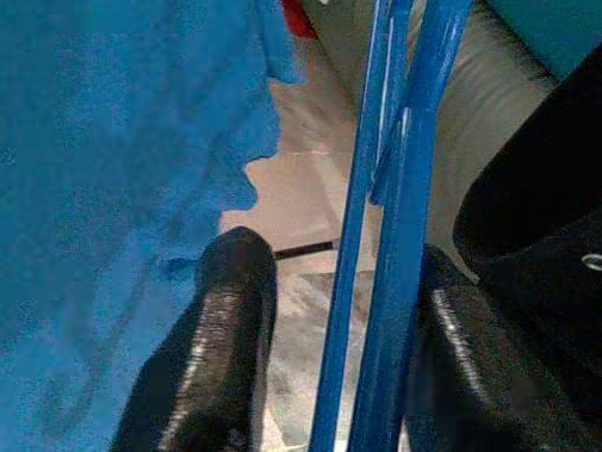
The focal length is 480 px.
| sensor-to-point (366, 403) distance | 7.9 cm |
| point (310, 274) range from camera | 88.9 cm |
| point (421, 439) camera range | 7.5 cm |
| nearest pick (point (172, 224), point (452, 330)) | Point (452, 330) |
| point (483, 381) camera distance | 6.3 cm |
| point (8, 245) camera range | 14.5 cm |
| measured distance point (8, 245) to point (452, 330) | 13.4 cm |
| point (483, 381) to point (366, 403) straight line | 2.3 cm |
